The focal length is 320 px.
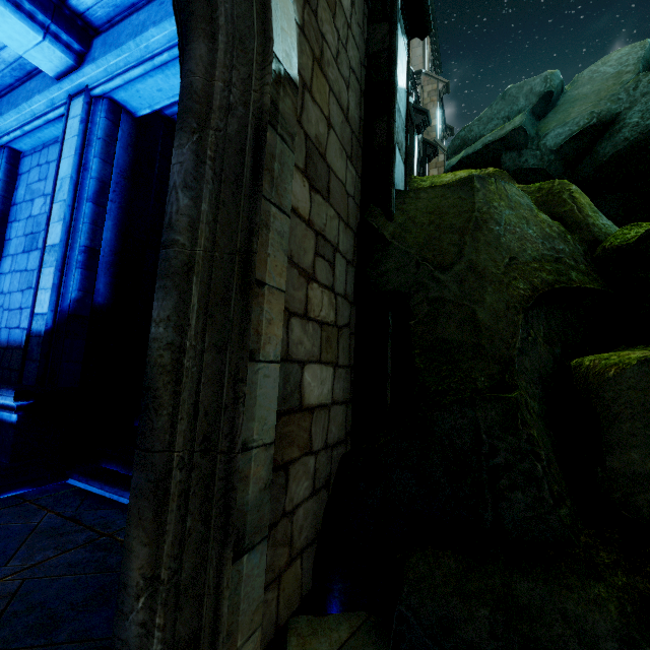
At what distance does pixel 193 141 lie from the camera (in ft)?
5.37

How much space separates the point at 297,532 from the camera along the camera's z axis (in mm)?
2195

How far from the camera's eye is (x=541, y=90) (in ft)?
36.1

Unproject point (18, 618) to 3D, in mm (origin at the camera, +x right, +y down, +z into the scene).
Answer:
(-1912, 1830, 2029)

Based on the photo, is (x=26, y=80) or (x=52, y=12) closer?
(x=52, y=12)

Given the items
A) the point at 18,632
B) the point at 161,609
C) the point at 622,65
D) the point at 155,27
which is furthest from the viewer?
the point at 622,65

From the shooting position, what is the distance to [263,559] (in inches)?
67.6

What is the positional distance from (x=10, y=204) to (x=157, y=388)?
7.61 metres

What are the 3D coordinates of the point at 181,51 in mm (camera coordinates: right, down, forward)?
(-881, -1678, 1992)

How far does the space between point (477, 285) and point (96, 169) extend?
5.45m

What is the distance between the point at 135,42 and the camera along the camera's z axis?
13.9 ft

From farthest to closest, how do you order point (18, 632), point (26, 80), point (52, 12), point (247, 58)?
point (26, 80), point (52, 12), point (18, 632), point (247, 58)

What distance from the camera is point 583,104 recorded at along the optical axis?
10523mm

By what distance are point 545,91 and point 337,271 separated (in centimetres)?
1314

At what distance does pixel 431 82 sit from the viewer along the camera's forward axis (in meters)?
20.8

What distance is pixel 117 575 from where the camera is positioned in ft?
8.13

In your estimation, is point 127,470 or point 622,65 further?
point 622,65

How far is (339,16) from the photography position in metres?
2.97

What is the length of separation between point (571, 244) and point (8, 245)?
889 centimetres

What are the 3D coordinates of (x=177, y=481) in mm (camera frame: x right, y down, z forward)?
(-652, 693, 1435)

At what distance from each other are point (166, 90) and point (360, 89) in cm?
311

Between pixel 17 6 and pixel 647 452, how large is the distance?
767 cm

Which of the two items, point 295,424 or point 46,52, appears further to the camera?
point 46,52
